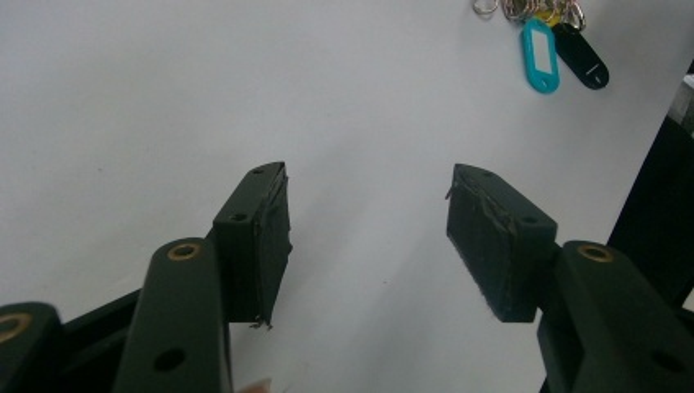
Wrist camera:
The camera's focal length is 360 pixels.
Operator: Of point (x=578, y=185) and point (x=161, y=171), which one is farther from the camera?
Robot: point (x=578, y=185)
Operator: camera to point (x=290, y=285) distance pls
Robot: around 137 millimetres
Operator: Is distance camera to point (x=563, y=158) smaller than 100 millimetres?
Robot: nope
Operator: What distance is point (x=447, y=329) from the camera at?
Robot: around 148 millimetres
